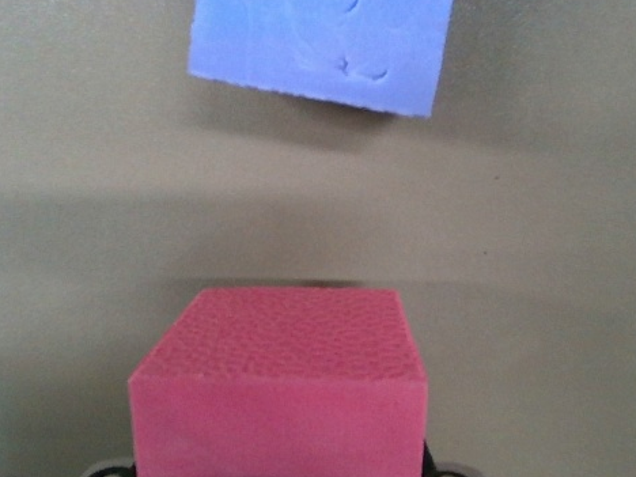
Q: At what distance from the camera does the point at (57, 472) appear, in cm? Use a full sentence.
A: Seen from the camera, the point at (57, 472) lies at a depth of 23.6cm.
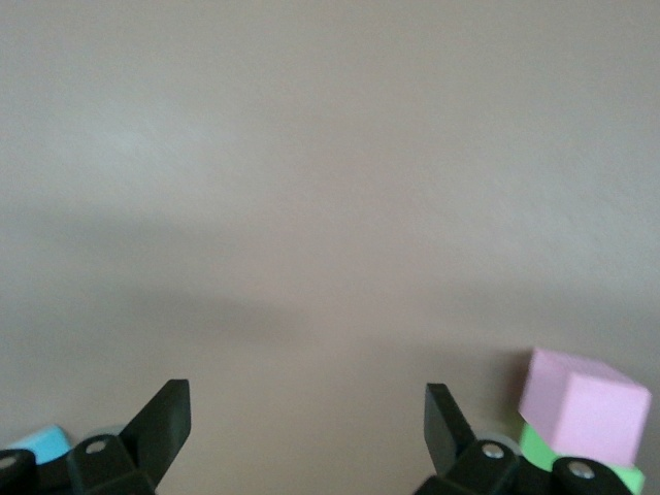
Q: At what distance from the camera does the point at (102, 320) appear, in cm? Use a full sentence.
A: Seen from the camera, the point at (102, 320) lies at a depth of 37.3cm.
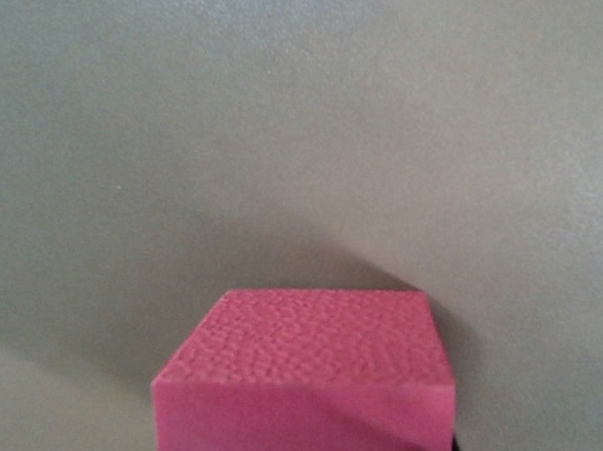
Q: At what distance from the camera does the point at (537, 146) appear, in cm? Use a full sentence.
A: Seen from the camera, the point at (537, 146) lies at a depth of 14.4cm.
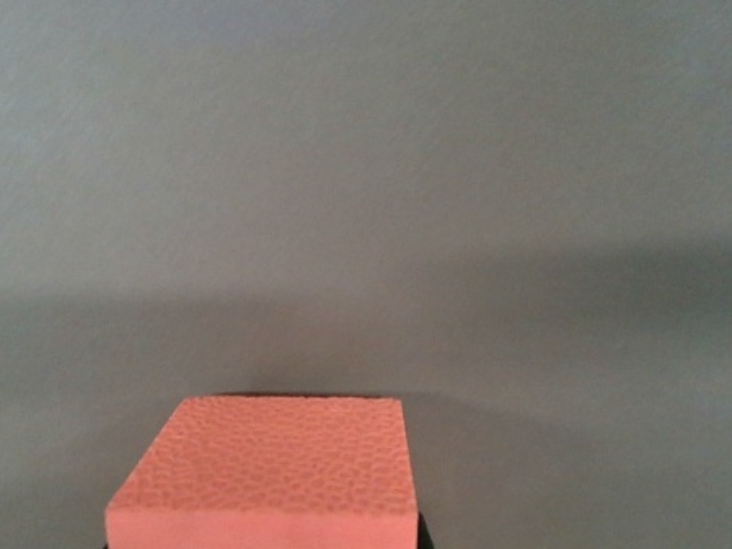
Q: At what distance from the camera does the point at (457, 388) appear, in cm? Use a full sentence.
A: Seen from the camera, the point at (457, 388) lies at a depth of 18.3cm.
